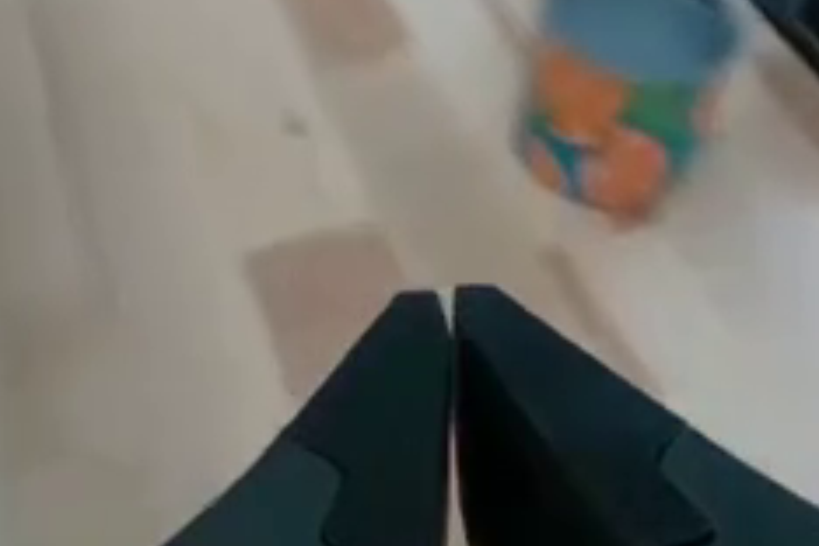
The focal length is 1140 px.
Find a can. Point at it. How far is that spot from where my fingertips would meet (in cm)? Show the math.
Where the fingertips would meet: at (445, 339), depth ≈ 11.0 cm
Can: at (635, 47), depth ≈ 34.5 cm
Ahead = object depth − fingertip depth = 34.5 − 11.0 = 23.5 cm
Right of the fingertips ≈ 8.0 cm
Down from the fingertips ≈ -4.8 cm
Distance = √(ahead² + right² + down²) = √(23.5² + 8.0² + (-4.8)²) = 25.3 cm
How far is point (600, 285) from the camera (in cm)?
34.8
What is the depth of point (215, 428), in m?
0.305
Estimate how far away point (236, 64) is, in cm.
40.8
